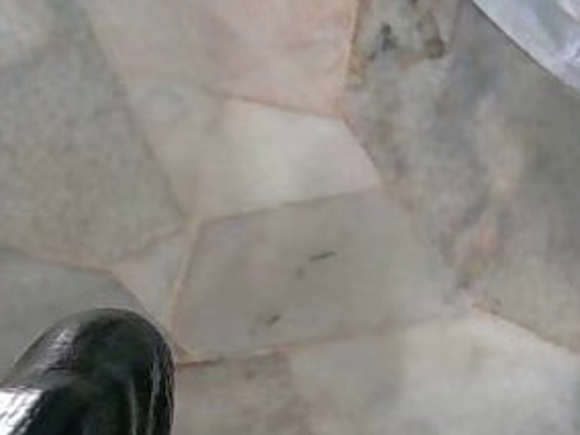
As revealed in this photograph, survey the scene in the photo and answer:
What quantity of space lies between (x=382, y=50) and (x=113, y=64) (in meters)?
0.251

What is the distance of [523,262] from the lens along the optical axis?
0.767 m

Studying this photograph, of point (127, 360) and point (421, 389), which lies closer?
point (127, 360)

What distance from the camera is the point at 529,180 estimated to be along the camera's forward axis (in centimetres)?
79.6

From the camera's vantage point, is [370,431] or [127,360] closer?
[127,360]

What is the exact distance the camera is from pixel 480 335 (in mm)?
739

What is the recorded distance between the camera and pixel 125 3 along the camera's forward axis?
0.809 meters

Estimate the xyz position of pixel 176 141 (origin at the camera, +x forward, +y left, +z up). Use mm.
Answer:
(768, 98, 65)

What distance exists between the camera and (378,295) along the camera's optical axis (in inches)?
29.19

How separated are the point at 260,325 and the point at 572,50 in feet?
1.413

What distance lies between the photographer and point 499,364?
73.2cm

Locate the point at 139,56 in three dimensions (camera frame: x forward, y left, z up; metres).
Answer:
(0.793, 0.132, 0.143)

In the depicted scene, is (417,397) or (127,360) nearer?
(127,360)

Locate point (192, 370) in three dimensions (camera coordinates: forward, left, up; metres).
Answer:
(0.703, 0.080, -0.129)

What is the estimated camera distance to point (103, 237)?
2.404 ft

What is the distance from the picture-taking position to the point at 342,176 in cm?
77.5

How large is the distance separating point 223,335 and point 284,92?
0.236 m

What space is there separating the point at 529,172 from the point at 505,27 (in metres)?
0.156

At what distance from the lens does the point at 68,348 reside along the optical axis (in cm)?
8.7

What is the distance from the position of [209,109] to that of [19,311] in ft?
0.793

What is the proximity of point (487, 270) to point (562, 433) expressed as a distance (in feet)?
0.540
